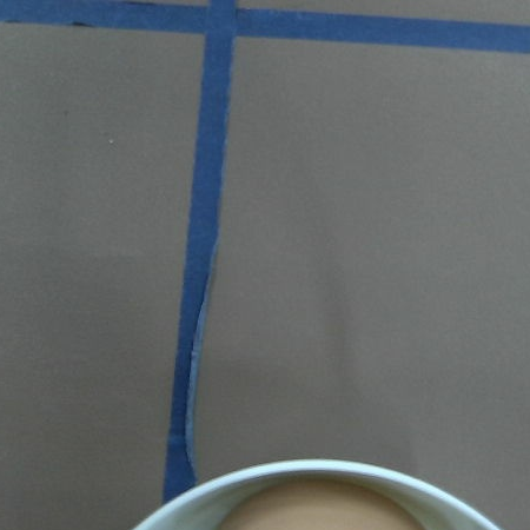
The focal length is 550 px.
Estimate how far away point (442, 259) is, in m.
0.175
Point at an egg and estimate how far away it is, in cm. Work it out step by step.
Pixel: (300, 521)
Opposite edges: (223, 521), (416, 521)
Size in the image = 416 - 223 = 193 px
Physical size ≈ 5.4 cm
Depth = focal length * physical size / size in the image = 550 * 5.4 / 193 = 15.4 cm
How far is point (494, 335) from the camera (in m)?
0.172
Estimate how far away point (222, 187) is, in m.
0.179
